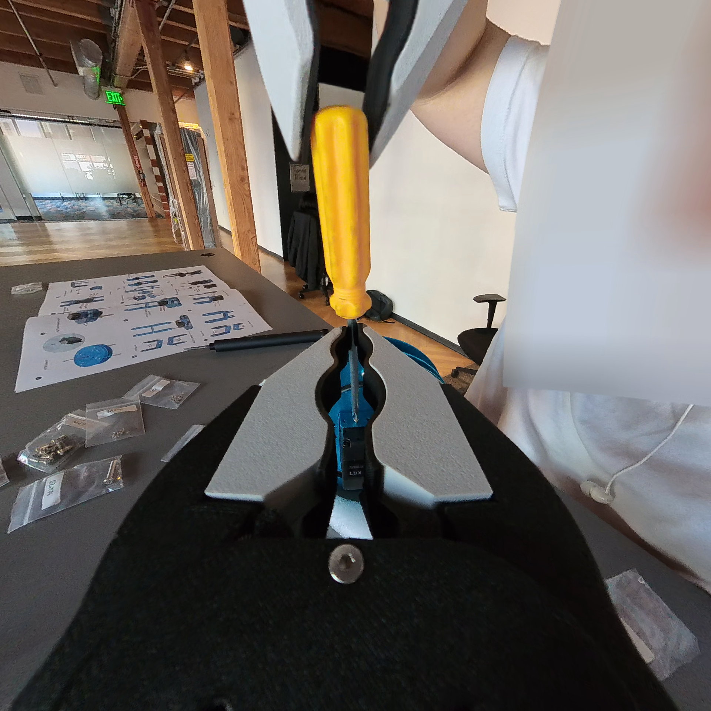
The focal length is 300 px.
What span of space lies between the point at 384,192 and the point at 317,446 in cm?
336.4

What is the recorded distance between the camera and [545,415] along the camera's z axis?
0.284 m

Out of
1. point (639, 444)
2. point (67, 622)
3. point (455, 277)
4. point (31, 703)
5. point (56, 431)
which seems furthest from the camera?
point (455, 277)

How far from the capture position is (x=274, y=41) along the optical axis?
7.3 centimetres

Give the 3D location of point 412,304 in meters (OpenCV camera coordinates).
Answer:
(0.596, -0.527, 3.108)

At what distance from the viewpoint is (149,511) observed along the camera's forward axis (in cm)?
6.2

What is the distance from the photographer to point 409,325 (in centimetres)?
324.7

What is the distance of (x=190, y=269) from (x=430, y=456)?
31.37 inches

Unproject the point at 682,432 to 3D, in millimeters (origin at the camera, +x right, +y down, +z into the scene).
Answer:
(222, 53, 203)

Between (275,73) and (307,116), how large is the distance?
12 mm

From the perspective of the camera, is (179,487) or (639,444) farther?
(639,444)

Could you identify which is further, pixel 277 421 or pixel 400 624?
pixel 277 421

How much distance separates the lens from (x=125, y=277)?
64.1 cm

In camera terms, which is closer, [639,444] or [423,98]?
[639,444]

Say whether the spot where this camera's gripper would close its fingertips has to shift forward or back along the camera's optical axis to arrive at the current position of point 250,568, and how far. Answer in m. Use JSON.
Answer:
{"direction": "back", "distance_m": 0.103}

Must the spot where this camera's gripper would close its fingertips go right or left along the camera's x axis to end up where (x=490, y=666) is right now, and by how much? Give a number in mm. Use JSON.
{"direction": "right", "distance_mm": 19}

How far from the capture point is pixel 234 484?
6.7cm

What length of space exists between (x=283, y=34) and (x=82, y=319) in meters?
0.515

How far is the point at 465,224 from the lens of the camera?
2373mm

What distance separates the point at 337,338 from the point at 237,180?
2887mm

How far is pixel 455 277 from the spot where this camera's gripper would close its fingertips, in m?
2.666

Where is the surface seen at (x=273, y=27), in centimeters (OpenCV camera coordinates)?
(-2.0, -7.8, 7.1)

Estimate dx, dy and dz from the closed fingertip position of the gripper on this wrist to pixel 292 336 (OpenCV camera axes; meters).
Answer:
(-0.088, -0.012, 0.266)

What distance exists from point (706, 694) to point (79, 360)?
1.885 feet

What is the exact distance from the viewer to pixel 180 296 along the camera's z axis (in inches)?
20.73

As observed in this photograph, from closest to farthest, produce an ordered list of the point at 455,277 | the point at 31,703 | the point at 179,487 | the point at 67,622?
1. the point at 31,703
2. the point at 179,487
3. the point at 67,622
4. the point at 455,277

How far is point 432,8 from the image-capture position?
0.243 ft
